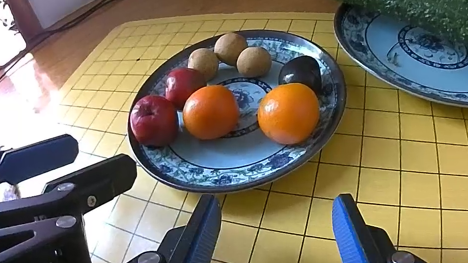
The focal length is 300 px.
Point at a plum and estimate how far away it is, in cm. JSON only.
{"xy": [300, 74], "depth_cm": 18.4}
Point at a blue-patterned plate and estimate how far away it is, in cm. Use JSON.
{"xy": [322, 133], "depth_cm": 16.8}
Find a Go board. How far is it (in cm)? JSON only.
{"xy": [450, 187], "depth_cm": 14.7}
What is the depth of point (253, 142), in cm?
18.1
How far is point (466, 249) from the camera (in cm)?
12.3
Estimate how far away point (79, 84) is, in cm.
26.4
